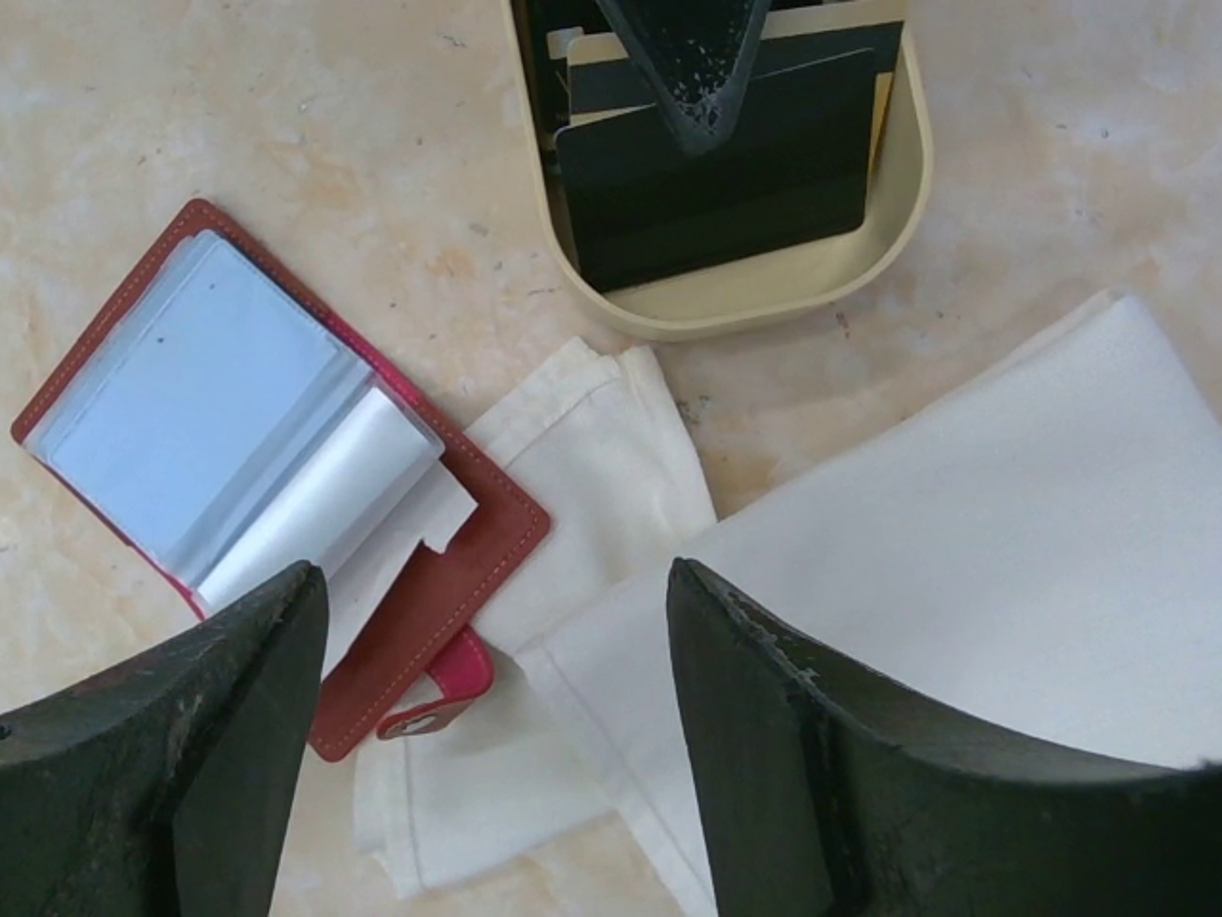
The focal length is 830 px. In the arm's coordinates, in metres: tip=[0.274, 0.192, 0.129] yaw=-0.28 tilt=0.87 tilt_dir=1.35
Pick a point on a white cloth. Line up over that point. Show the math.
White cloth: pixel (468, 791)
Going straight down, the gripper lands at: (524, 532)
Offset right in the image ≈ -0.017 m
Offset up in the image ≈ -0.079 m
Image right, in the arm's axes = (cos(yaw), sin(yaw)) = (cos(-0.28), sin(-0.28)) = (0.961, -0.276)
Image up, in the arm's axes = (-sin(yaw), cos(yaw)) = (0.276, 0.961)
Move = offset right × image right + offset up × image up = -0.017 × (0.961, -0.276) + (-0.079) × (0.276, 0.961) = (-0.038, -0.071) m
Target = tip + move = (0.274, 0.192) + (-0.038, -0.071) = (0.236, 0.121) m
Distance to move = √((-0.038)² + (-0.071)²) = 0.081 m
Lined up before moving (within 0.02 m)? 0.081 ≥ 0.02, so no
